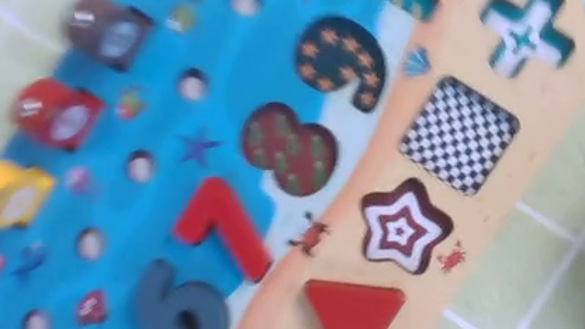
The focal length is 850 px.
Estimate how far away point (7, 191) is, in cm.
32.3
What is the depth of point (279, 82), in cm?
33.0
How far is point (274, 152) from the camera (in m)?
0.328
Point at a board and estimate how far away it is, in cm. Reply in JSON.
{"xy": [370, 2], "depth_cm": 32.5}
